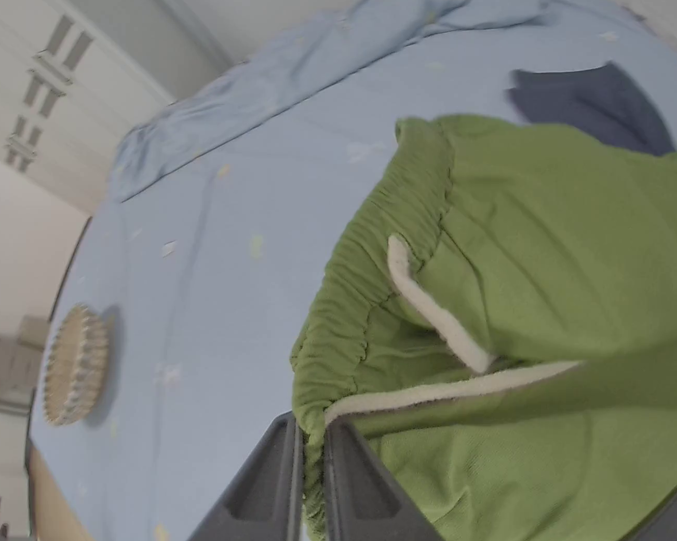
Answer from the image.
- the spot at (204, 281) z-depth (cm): 37
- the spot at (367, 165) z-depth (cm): 34
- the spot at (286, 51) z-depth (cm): 52
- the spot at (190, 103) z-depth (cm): 68
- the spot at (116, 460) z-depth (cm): 30
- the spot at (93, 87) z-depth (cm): 78
